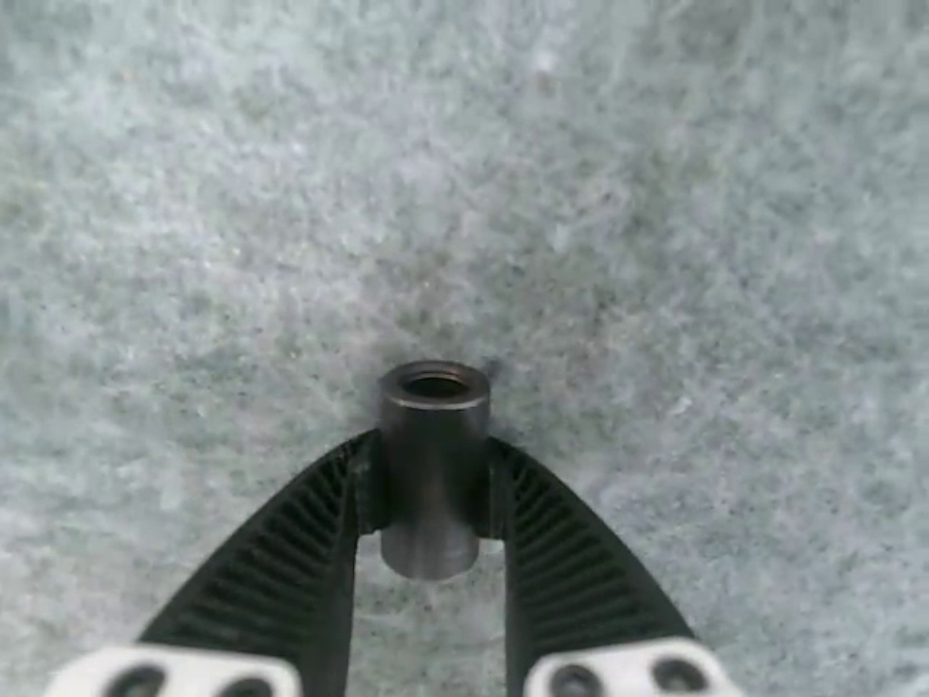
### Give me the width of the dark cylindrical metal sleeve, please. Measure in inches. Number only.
0.7

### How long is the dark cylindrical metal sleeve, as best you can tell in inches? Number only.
1.5

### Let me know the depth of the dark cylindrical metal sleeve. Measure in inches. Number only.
4.2

